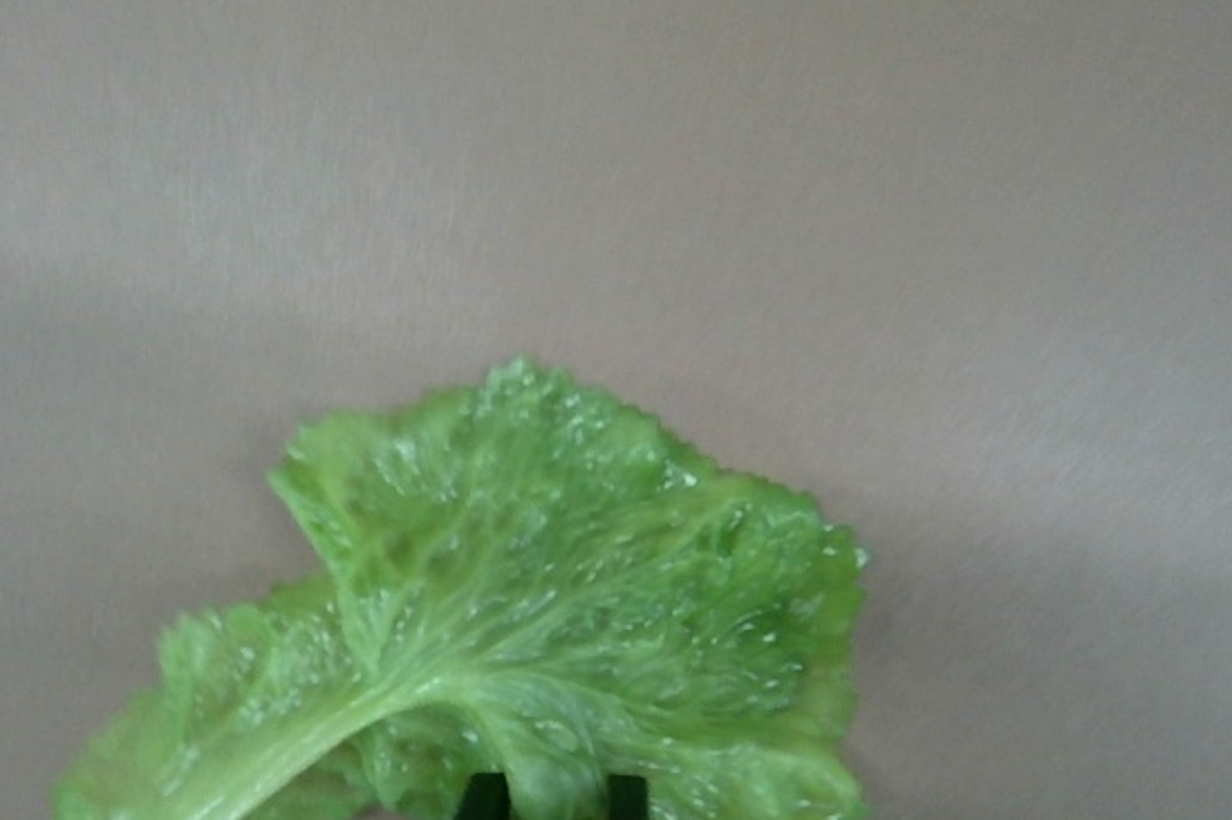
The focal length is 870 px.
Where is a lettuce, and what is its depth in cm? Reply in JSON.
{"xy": [554, 601], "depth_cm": 15.2}
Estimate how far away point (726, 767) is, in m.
0.154
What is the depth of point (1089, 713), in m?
0.182
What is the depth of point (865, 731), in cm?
18.2
